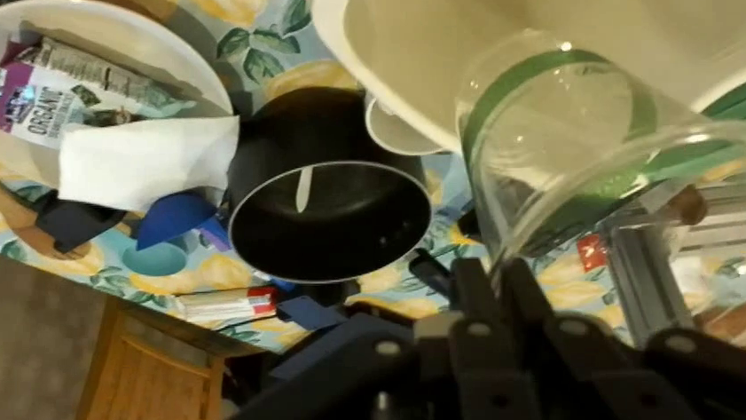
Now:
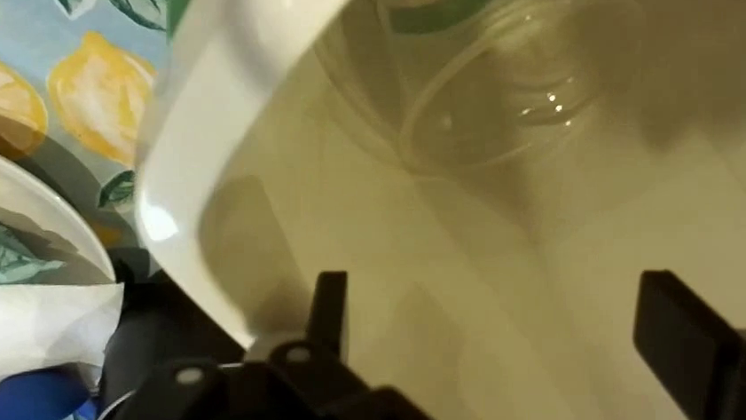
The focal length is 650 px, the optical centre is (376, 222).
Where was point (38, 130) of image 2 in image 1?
[171, 1]
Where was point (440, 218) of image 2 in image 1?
[464, 23]
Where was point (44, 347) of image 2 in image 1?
[185, 171]
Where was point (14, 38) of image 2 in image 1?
out of view
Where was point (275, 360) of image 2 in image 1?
on the gripper
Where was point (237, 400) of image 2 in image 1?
on the gripper
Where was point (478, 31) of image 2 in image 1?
out of view
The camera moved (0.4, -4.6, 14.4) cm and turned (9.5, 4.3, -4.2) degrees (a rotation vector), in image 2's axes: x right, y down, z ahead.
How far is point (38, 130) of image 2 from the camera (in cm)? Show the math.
In image 1: (171, 1)
Lens distortion: small
Without the rotation = (171, 1) rotated by (-9.5, -4.3, 4.2) degrees = (139, 96)
Parallax in x = 139 - 38 = 101 px
Pixels from centre = 139 - 376 = -237 px
Depth = (focal length × move right - pixels from centre × move ahead) / parallax = (650 × 0.4 - (-237) × 14.4) / 101 = (260 - (-3412.8)) / 101 = 3672.8 / 101 = 36.4 cm
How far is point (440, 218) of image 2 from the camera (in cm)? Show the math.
In image 1: (464, 23)
Lens distortion: small
Without the rotation = (464, 23) rotated by (-9.5, -4.3, 4.2) degrees = (422, 142)
Parallax in y = 142 - 218 = -76 px
Pixels from centre = 142 - 222 = -80 px
Depth = (focal length × move down - pixels from centre × move ahead) / parallax = (650 × (-4.6) - (-80) × 14.4) / (-76) = (-2990 - (-1152)) / (-76) = -1838 / (-76) = 24.2 cm
